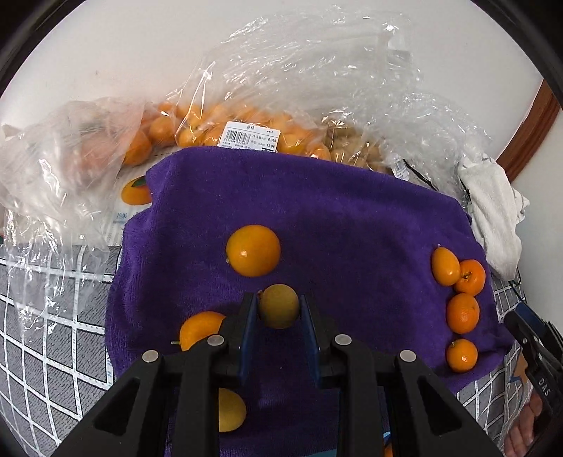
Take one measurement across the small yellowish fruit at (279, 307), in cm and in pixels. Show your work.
Physical size: about 2.7 cm
Edge pixels: (279, 284), (279, 329)
Apparent size = 329 - 284 = 45 px
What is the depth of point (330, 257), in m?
0.167
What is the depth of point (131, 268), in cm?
10.2
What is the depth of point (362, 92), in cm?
20.7
